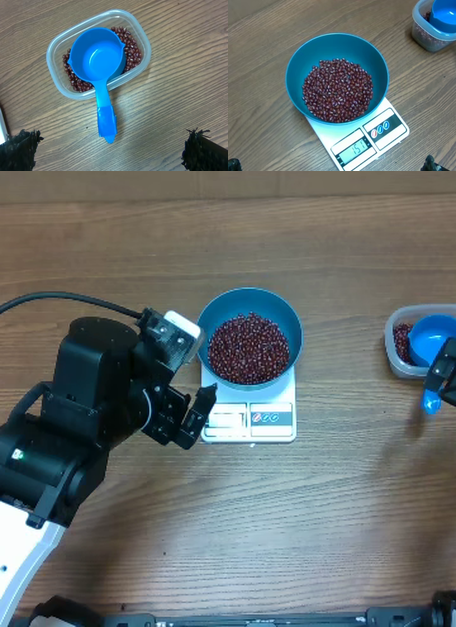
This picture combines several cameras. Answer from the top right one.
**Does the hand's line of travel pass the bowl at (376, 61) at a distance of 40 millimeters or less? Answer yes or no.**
no

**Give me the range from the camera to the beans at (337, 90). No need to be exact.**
The camera is 343 millimeters from the beans at (337, 90).

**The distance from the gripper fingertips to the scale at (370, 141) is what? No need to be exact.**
Around 262 millimeters, I'd say.

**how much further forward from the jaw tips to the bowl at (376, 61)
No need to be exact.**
Looks like 255 millimeters.

